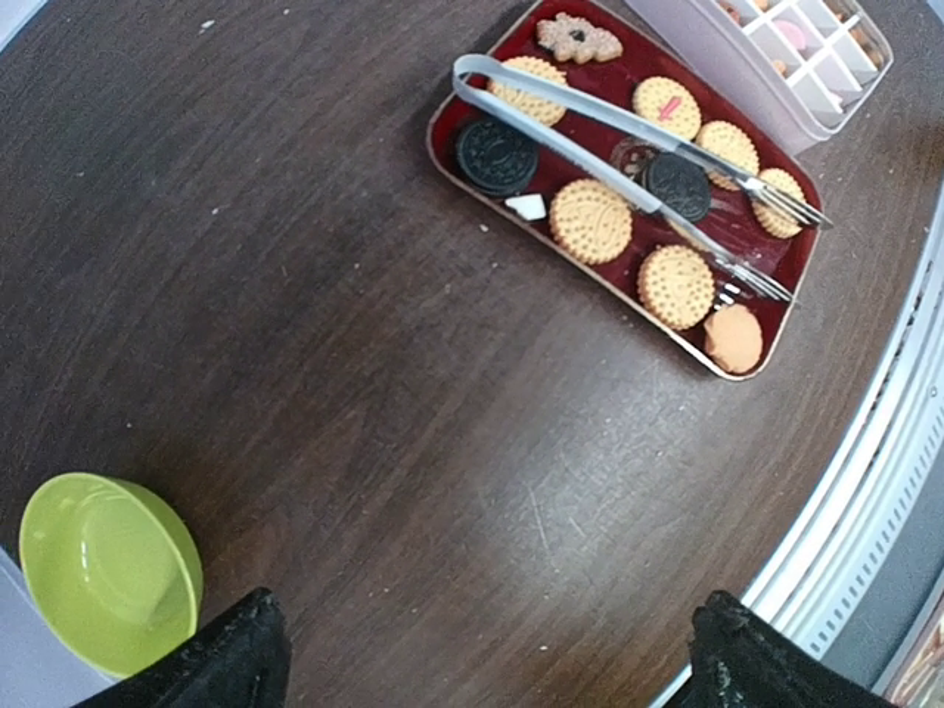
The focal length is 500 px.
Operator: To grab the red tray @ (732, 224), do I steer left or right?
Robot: right
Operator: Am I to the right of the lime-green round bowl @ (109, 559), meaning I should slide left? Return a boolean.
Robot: True
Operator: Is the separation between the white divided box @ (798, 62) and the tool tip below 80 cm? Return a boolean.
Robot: True
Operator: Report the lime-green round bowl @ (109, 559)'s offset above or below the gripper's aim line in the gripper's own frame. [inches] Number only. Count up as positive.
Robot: -4.0
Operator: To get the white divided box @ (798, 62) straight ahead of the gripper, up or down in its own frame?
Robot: up
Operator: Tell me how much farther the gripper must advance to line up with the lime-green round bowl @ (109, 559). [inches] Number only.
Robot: 3.4
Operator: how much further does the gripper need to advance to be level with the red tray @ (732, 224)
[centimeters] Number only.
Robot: 23.4
